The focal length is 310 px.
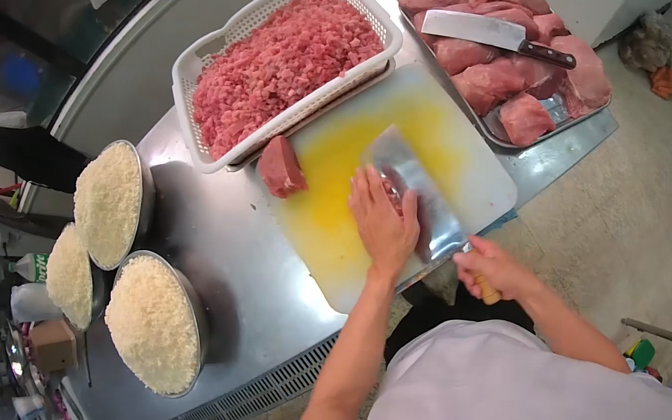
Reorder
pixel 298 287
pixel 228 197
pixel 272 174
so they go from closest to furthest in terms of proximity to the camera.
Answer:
pixel 272 174
pixel 298 287
pixel 228 197

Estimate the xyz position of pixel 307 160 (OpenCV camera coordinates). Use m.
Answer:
(-0.056, -0.094, 0.579)

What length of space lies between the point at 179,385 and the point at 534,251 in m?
1.465

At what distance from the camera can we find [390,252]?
45.8 centimetres

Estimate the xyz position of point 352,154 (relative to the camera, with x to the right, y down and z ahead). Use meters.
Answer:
(0.029, -0.100, 0.550)

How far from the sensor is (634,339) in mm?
826

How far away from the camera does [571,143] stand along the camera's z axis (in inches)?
18.39

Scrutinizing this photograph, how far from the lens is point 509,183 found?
478 mm

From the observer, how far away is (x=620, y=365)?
9.92 inches

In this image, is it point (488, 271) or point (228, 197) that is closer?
point (488, 271)

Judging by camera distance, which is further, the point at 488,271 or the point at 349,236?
the point at 349,236

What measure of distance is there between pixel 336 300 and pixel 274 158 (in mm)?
268

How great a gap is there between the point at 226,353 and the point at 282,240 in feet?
0.979

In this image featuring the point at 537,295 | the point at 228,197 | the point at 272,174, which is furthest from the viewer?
the point at 228,197

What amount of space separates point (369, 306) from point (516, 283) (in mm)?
221

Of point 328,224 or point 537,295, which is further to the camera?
point 328,224

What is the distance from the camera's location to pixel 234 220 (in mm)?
639

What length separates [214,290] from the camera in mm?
630

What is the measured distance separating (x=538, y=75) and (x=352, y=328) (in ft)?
1.841

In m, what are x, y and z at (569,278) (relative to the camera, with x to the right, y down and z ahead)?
(1.115, 0.335, 1.148)

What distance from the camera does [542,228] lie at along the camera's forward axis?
1239mm

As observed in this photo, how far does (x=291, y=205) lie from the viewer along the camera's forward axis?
584mm

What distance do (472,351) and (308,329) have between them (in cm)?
32.8
